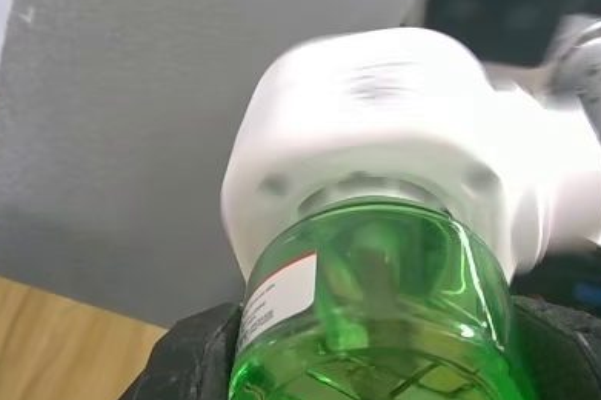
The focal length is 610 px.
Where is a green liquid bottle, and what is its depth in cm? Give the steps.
Position in the image: (381, 393)
Opposite edges: (239, 353), (515, 353)
Size in pixels = 515 - 239 = 276 px
Actual size ≈ 3.7 cm
Depth = focal length * actual size / size in pixels = 610 * 3.7 / 276 = 8.2 cm
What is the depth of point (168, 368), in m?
0.075
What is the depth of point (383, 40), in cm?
12.3
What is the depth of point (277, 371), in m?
0.081
